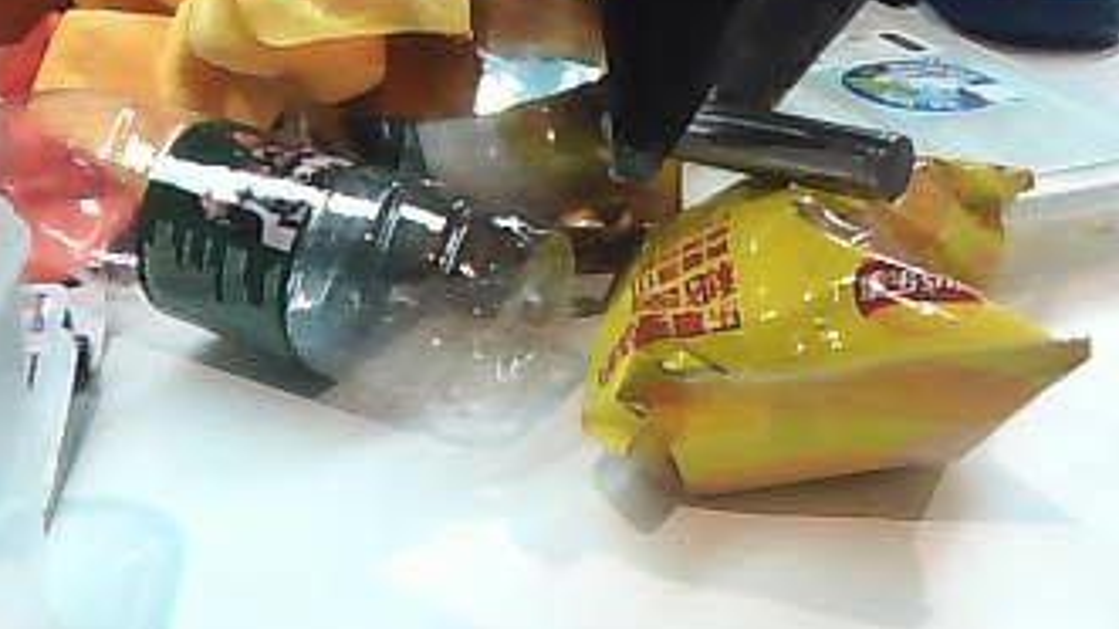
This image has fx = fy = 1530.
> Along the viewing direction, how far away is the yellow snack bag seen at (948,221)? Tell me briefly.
It's 46.8 cm away.
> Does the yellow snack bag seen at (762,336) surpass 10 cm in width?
Nope.
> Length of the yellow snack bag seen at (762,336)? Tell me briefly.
Probably 10.2 cm.
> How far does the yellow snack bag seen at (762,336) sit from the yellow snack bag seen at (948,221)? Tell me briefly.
About 11.9 cm apart.
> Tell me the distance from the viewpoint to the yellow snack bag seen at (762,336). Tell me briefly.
38.2 cm, roughly.
